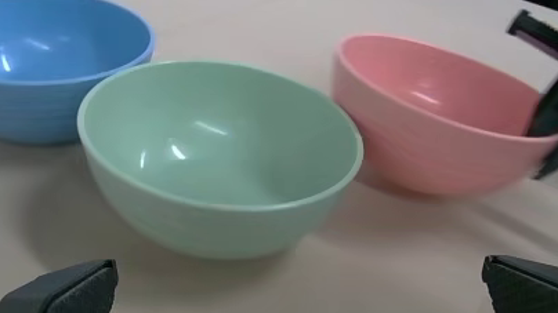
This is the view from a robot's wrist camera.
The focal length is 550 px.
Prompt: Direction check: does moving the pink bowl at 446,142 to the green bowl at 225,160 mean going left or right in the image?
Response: left

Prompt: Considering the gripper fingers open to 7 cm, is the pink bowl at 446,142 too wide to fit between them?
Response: yes

